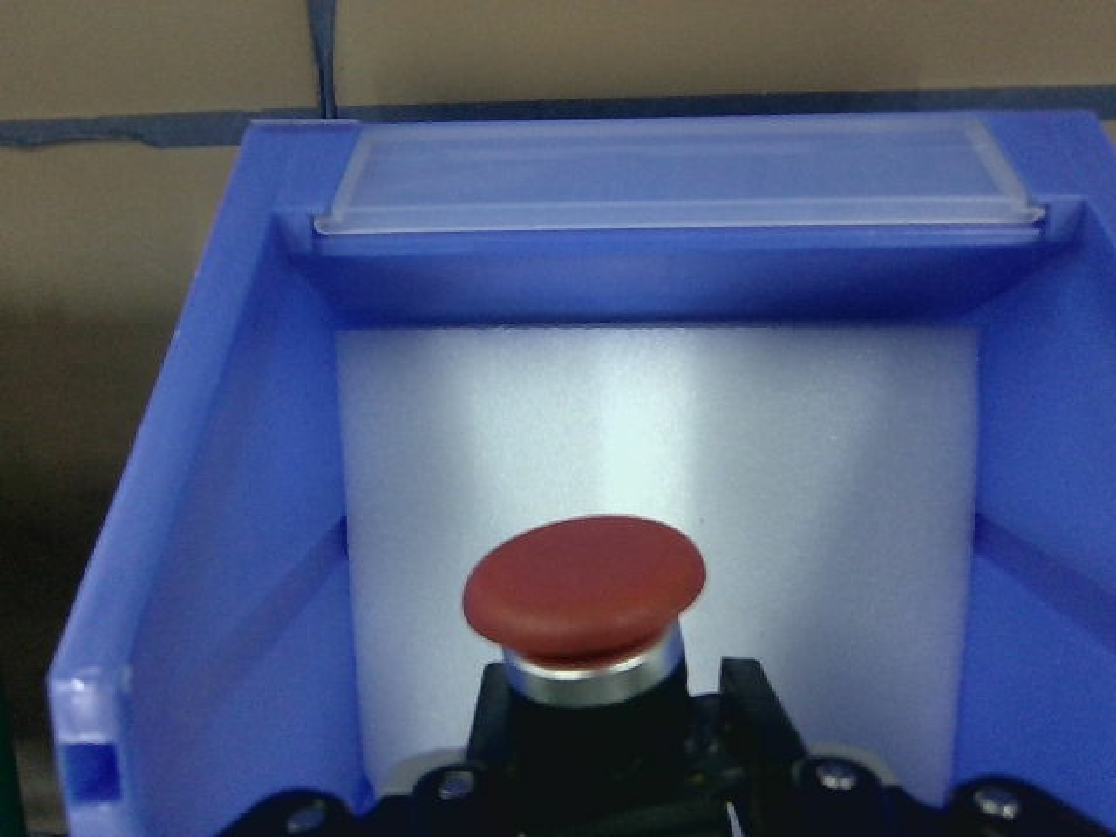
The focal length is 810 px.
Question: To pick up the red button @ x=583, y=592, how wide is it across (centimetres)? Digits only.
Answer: 3.9

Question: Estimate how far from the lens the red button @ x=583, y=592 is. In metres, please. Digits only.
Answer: 0.129

